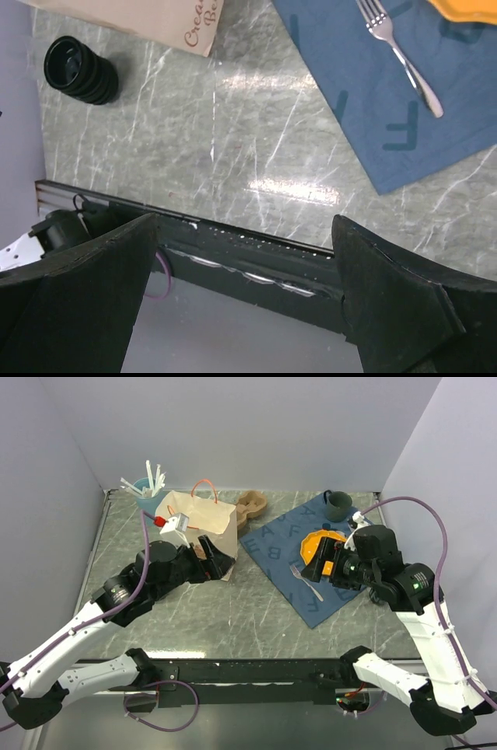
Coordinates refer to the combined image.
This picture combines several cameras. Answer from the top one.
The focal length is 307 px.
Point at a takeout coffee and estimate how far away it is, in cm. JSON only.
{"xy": [80, 71], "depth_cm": 49.2}
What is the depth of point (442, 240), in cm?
36.4
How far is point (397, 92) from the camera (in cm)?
35.4
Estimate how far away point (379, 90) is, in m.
0.362
